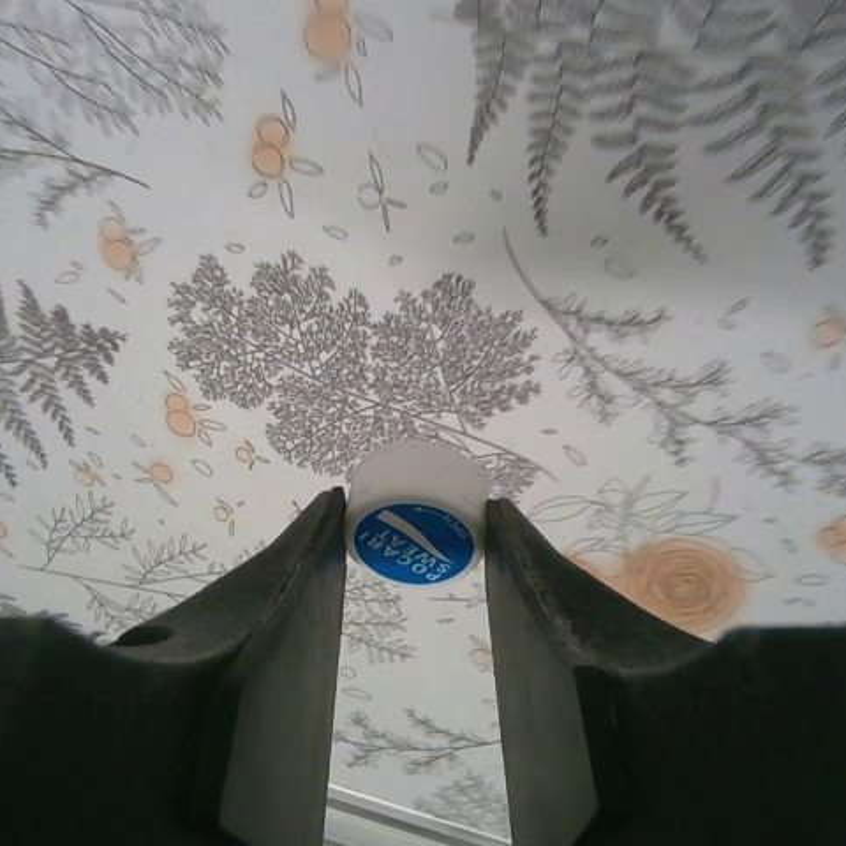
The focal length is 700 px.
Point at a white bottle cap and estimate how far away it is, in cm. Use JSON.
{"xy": [418, 492], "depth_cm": 13.3}
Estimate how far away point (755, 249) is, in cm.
18.3
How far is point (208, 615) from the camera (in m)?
0.082
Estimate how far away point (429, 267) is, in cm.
20.3
